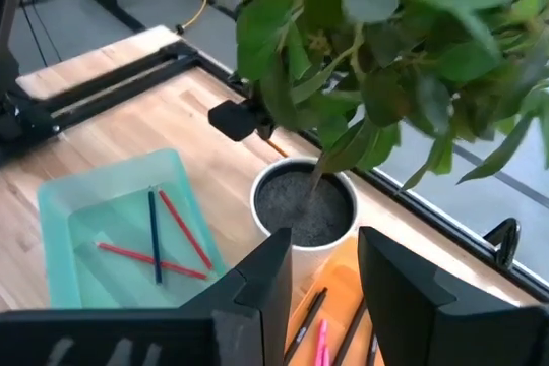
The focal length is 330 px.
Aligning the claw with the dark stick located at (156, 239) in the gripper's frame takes 220 millimeters to the left and 191 millimeters down.
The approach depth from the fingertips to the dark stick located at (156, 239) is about 326 millimeters.
